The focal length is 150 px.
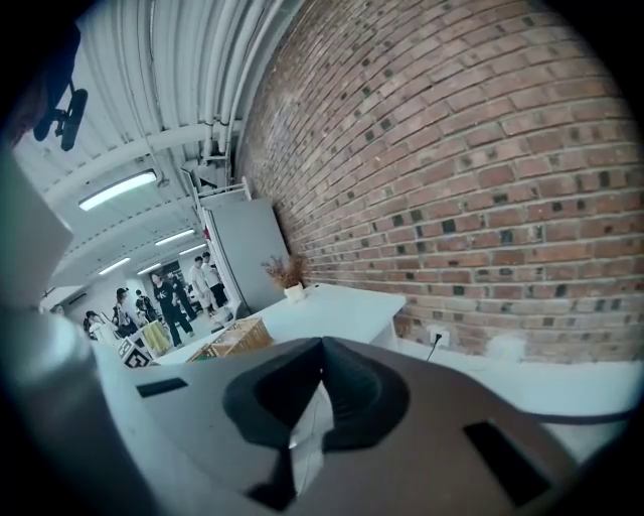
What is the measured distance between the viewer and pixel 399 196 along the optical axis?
0.50 meters

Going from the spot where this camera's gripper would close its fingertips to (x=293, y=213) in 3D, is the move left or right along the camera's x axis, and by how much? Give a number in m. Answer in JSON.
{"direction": "left", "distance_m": 0.221}

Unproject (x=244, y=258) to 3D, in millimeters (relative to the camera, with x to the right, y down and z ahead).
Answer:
(-606, -9, 1096)

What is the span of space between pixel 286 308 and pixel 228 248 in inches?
27.99

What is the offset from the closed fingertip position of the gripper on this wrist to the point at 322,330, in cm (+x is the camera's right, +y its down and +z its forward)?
(0.6, 16.1, 33.1)

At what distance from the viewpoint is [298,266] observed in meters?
0.71

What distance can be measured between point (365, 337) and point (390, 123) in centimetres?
68.8

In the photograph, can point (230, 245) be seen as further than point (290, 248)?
No

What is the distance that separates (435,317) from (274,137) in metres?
1.52

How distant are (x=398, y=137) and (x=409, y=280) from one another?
1.822ft

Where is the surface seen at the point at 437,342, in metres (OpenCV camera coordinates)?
(0.516, 0.372, 0.541)

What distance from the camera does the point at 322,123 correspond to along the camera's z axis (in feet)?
2.01

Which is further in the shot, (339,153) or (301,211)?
(301,211)

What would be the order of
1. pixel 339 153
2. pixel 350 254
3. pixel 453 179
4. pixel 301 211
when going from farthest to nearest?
pixel 301 211 > pixel 350 254 > pixel 339 153 > pixel 453 179

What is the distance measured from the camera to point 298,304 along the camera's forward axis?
689 millimetres

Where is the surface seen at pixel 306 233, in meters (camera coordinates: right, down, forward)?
(-0.119, -0.191, 1.092)

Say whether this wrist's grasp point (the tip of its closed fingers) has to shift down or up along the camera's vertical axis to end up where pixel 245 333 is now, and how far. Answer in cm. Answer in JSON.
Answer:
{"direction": "down", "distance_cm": 14.9}

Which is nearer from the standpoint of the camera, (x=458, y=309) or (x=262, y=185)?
(x=458, y=309)

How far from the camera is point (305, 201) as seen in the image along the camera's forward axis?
96.0 cm

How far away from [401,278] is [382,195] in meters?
0.36

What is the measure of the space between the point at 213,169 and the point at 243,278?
6.340ft

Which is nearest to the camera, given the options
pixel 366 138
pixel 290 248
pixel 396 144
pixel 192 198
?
pixel 396 144

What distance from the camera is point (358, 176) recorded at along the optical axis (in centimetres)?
60.5

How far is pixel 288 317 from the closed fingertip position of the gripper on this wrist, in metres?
0.54

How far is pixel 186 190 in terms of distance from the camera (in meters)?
2.30

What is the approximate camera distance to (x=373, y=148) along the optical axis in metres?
0.50

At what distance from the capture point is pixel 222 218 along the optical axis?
101.6 centimetres
